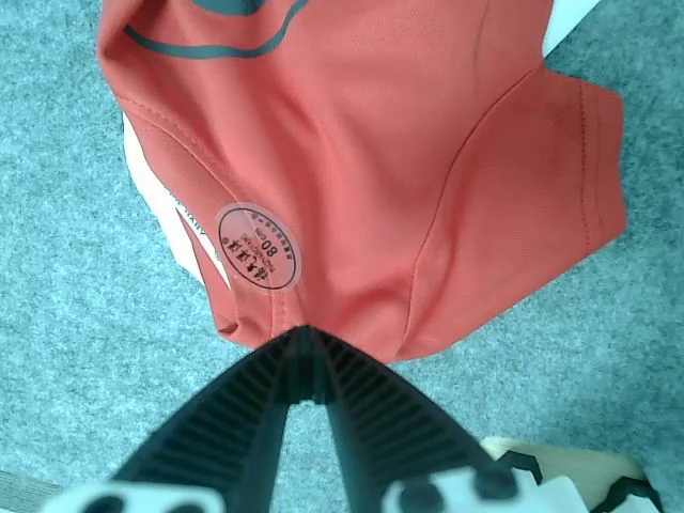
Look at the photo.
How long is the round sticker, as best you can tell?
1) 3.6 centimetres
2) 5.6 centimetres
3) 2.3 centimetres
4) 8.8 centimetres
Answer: 1) 3.6 centimetres
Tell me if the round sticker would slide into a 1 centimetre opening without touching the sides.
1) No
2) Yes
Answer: 1) No
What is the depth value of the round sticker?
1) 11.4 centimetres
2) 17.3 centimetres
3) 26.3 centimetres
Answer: 2) 17.3 centimetres
